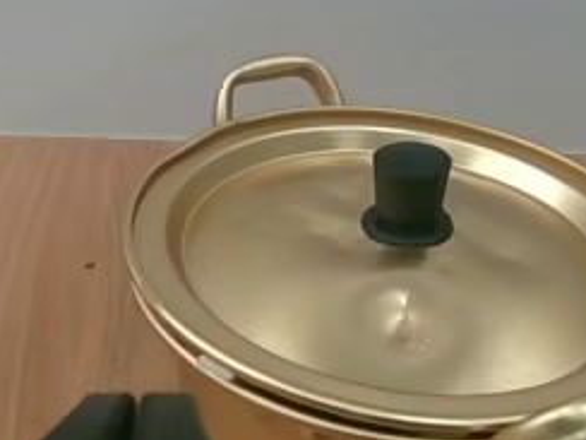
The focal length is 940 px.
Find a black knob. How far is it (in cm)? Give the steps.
Pixel: (409, 195)
Edges: (404, 246), (416, 143)
Size in the image = √((416 - 404)² + (246 - 143)²) = 104 px
Physical size ≈ 3.1 cm
Distance = focal length × physical size / size in the image = 940 × 3.1 / 104 = 28.0 cm
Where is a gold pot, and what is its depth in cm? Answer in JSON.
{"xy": [416, 349], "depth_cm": 24.7}
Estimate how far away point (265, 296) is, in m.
0.267
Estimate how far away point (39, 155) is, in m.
0.482
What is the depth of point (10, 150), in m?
0.483
